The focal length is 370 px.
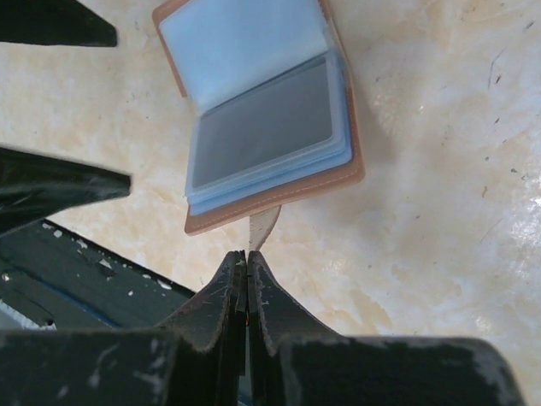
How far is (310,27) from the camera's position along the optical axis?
0.645 feet

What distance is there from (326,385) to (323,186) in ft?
0.448

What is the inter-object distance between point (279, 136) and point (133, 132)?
0.138 m

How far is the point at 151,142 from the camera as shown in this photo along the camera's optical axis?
26.6 centimetres

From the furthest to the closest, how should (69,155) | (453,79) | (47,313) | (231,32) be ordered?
(47,313)
(69,155)
(231,32)
(453,79)

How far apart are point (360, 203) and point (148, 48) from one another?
17.7cm

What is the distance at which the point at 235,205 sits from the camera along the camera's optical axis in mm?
187

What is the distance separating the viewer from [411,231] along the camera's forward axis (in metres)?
0.204

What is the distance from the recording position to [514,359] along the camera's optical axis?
0.195 metres

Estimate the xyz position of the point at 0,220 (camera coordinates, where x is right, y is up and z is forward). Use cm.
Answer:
(-10.8, -0.7, 14.3)

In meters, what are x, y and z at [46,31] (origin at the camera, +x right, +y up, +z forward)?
(-0.098, 0.075, 0.156)

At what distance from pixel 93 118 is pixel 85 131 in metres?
0.015

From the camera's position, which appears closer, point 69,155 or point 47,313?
point 69,155

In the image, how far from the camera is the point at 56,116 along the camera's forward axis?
0.304 metres

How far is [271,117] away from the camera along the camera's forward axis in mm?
195

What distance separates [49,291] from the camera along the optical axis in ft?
1.137

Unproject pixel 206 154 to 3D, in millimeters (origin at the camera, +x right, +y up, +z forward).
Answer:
(-37, 28, 211)

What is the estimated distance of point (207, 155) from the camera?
21.0 centimetres

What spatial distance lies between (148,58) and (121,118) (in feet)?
0.164

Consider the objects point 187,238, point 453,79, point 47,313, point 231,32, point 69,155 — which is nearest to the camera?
point 453,79

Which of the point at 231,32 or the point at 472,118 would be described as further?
the point at 231,32

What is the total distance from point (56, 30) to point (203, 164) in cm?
9.3

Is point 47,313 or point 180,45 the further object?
point 47,313
